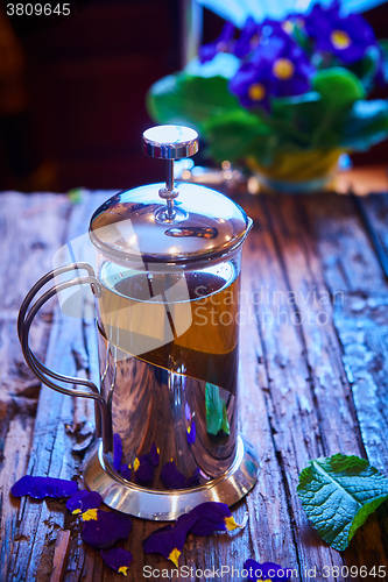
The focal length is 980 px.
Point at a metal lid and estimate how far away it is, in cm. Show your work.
Location: (168, 213)
Endpoints: (90, 233), (228, 198)
Size in the image = sqrt((228 - 90)^2 + (233 - 198)^2) = 142 px
Actual size: about 7.5 cm
Depth = focal length * actual size / size in the image = 980 * 7.5 / 142 = 51.8 cm
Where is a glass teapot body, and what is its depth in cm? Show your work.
Location: (171, 368)
Endpoints: (169, 268), (171, 487)
Size in the image = sqrt((171 - 169)^2 + (487 - 268)^2) = 219 px
Actual size: about 12.1 cm
Depth = focal length * actual size / size in the image = 980 * 12.1 / 219 = 54.1 cm
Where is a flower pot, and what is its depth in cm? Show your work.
Location: (297, 170)
Endpoints: (256, 175), (337, 167)
Size in the image = sqrt((337 - 256)^2 + (175 - 167)^2) = 81 px
Actual size: about 7.8 cm
Depth = focal length * actual size / size in the image = 980 * 7.8 / 81 = 94.4 cm
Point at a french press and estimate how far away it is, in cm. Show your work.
Location: (161, 342)
Endpoints: (161, 126), (164, 517)
Size in the image = sqrt((164 - 161)^2 + (517 - 126)^2) = 391 px
Actual size: about 21.6 cm
Depth = focal length * actual size / size in the image = 980 * 21.6 / 391 = 54.1 cm
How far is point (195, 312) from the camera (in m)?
0.526
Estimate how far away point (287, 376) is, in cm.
67.4
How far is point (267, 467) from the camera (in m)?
0.601
